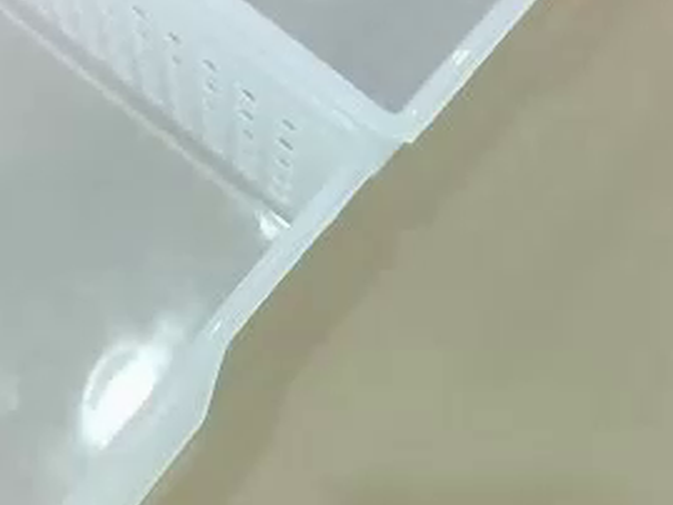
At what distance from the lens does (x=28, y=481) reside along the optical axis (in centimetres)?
24.7

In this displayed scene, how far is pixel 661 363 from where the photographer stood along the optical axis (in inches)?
10.49

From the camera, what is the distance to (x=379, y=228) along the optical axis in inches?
10.67

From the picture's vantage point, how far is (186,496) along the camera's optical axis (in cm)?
25.1

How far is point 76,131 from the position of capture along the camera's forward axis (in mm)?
271

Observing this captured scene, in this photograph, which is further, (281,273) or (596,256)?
(596,256)

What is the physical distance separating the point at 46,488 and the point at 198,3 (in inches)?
5.53

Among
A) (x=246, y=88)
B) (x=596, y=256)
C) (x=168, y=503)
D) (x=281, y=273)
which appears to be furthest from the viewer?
(x=596, y=256)

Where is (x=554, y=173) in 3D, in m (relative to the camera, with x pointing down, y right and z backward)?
(-0.025, 0.068, -0.278)

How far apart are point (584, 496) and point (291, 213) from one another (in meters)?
0.121

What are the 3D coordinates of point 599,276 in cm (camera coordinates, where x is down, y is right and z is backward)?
(0.7, 8.1, -27.2)

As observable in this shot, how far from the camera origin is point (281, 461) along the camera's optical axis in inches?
10.02

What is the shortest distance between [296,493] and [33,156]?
0.129 meters

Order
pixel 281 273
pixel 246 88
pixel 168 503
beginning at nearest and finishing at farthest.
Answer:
pixel 281 273
pixel 246 88
pixel 168 503

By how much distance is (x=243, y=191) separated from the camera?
0.267 metres

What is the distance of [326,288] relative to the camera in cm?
26.6

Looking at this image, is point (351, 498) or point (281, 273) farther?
point (351, 498)

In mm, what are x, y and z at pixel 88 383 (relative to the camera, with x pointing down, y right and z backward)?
(37, -72, -254)

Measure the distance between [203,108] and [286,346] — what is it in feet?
0.236

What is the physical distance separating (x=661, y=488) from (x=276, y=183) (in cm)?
14.7

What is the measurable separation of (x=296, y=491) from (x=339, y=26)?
14.3 centimetres

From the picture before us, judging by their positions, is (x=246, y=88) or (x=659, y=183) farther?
(x=659, y=183)

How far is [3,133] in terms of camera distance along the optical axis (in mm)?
270
